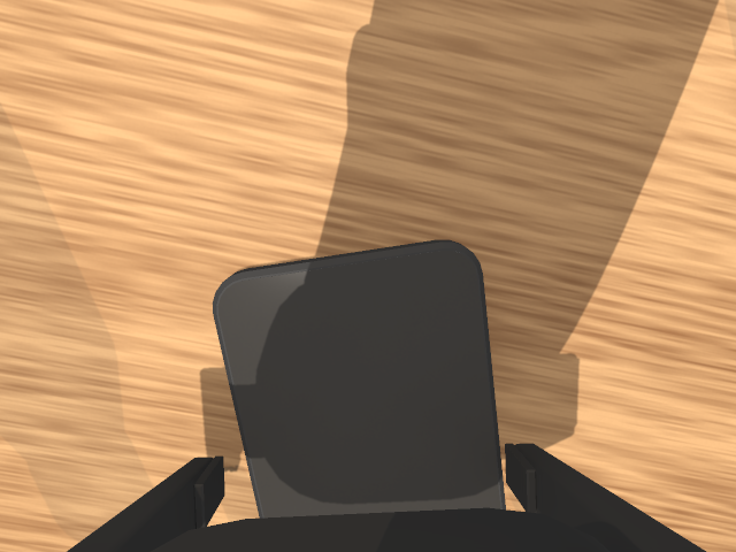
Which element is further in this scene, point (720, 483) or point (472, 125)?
point (720, 483)

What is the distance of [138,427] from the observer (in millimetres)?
140

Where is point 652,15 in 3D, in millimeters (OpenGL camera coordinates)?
(73, 67, -121)

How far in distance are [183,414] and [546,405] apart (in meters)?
0.11

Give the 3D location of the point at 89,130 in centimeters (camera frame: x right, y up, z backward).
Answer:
(-7.3, 3.8, -12.2)

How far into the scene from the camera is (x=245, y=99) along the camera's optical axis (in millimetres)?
122

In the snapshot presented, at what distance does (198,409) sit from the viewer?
0.14 m

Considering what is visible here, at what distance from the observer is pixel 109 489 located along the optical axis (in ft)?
0.47

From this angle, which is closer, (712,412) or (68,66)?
(68,66)

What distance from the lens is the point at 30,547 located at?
0.15m

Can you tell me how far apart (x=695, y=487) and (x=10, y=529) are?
0.22m

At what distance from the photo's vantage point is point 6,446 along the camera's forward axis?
14.1 centimetres

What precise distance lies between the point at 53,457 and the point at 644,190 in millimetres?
188

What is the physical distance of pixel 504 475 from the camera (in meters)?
0.15

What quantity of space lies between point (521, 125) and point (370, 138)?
0.04 meters

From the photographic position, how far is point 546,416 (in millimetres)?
144
